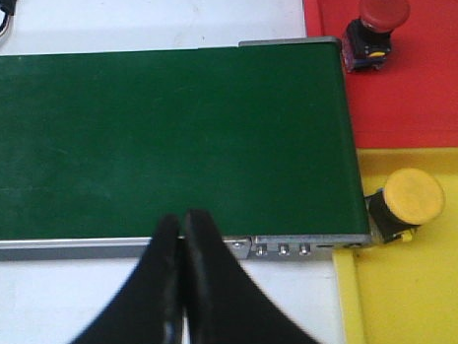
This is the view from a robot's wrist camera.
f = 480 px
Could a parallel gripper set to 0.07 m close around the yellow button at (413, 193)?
yes

